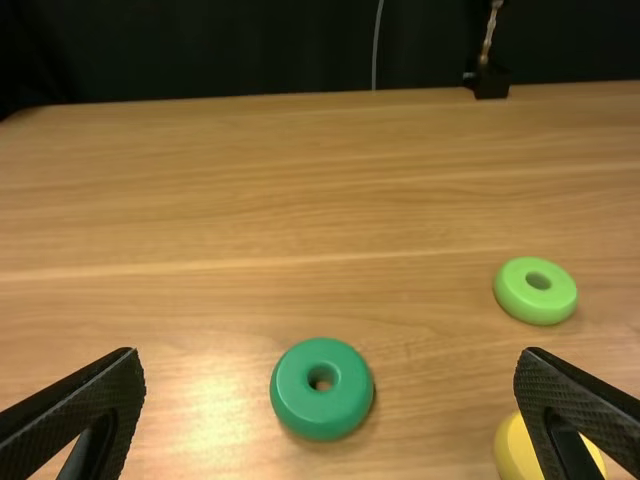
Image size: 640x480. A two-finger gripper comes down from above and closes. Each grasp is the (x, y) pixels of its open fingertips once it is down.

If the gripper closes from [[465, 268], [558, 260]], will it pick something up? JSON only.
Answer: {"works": false, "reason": "slips"}

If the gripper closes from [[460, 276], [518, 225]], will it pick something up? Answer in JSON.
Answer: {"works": false, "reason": "misses"}

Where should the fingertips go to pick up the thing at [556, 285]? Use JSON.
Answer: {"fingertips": [[480, 273], [588, 322]]}

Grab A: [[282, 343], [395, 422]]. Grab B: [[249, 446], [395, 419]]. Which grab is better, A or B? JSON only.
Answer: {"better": "A", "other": "slips"}

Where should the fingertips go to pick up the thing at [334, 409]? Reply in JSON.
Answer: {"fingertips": [[252, 397], [390, 389]]}

